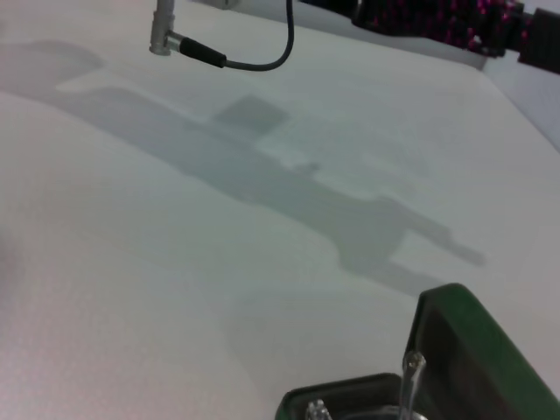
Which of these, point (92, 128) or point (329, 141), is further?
point (329, 141)

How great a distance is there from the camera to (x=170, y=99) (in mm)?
424

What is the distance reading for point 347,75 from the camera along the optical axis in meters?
0.57

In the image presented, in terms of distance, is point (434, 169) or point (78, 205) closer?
point (78, 205)

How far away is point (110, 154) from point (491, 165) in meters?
0.34

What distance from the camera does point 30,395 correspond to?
0.21 meters

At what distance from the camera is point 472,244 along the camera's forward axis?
0.38 m

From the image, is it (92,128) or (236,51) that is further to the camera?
(236,51)

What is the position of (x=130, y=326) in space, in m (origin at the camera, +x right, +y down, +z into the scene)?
(-0.073, 0.054, 0.249)

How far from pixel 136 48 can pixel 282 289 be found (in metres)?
0.29

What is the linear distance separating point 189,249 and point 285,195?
0.09m

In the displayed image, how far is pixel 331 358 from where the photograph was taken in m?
0.27

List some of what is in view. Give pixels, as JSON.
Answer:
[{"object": "clear glasses", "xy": [411, 367]}, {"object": "green glasses case", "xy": [477, 346]}]

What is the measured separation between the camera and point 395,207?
1.296 feet

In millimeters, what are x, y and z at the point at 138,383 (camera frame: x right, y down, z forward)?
(-63, 74, 228)

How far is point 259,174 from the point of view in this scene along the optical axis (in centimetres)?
37.8

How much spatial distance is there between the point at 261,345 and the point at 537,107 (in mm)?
452

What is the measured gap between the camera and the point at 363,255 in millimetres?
340
